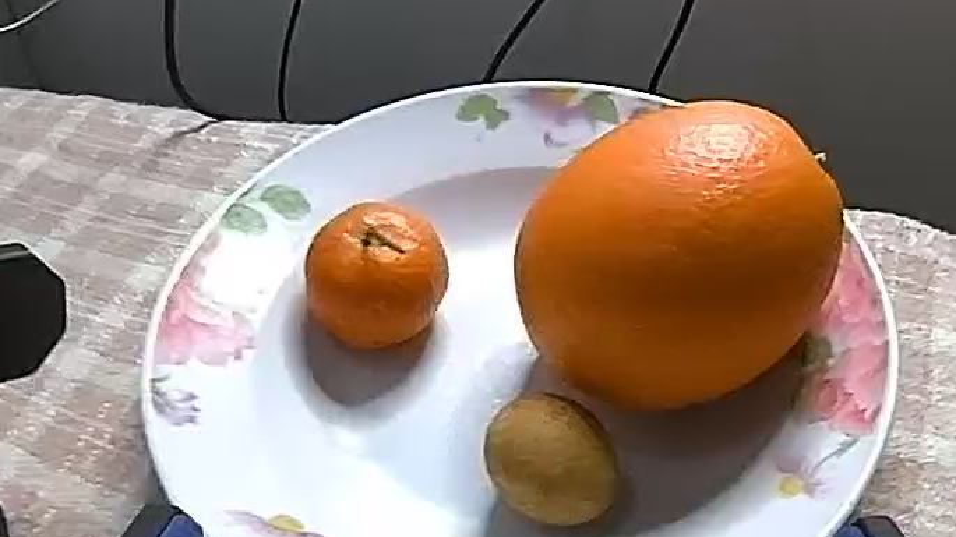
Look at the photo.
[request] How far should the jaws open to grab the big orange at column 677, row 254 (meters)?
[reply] 0.073
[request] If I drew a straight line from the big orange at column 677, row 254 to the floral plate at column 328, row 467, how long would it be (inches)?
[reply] 3.7
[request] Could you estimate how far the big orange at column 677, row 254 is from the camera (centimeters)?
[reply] 16.4
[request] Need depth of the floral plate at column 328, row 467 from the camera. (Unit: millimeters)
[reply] 194
